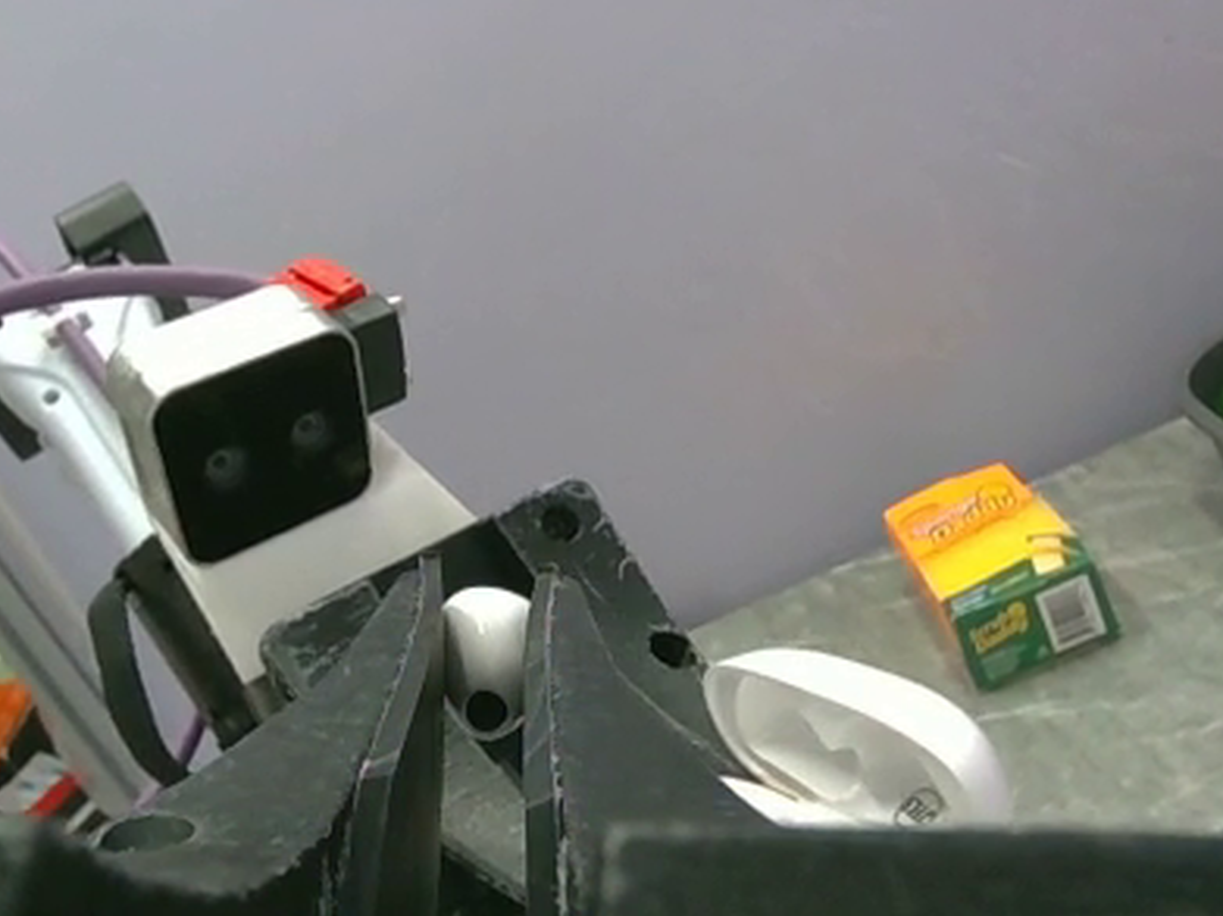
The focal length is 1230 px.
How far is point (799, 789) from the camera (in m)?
0.181
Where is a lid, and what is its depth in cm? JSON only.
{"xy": [849, 742], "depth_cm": 16.7}
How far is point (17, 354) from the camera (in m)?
0.418
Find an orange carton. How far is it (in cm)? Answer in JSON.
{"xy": [1008, 576], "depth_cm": 58.3}
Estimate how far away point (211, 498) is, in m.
0.230
